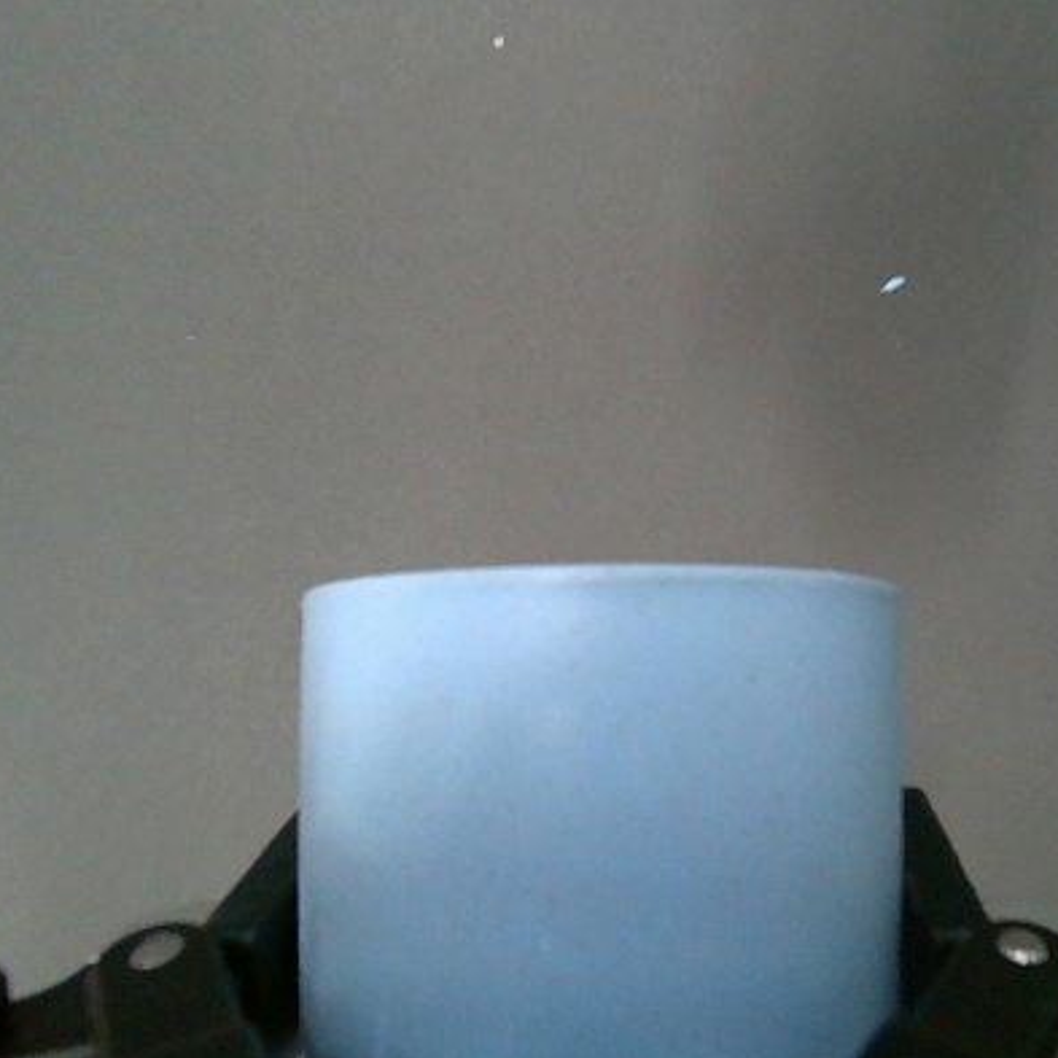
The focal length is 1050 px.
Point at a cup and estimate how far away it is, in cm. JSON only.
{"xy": [601, 792], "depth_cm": 10.7}
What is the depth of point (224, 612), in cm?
35.5
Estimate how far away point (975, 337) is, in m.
0.357
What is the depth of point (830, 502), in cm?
36.0
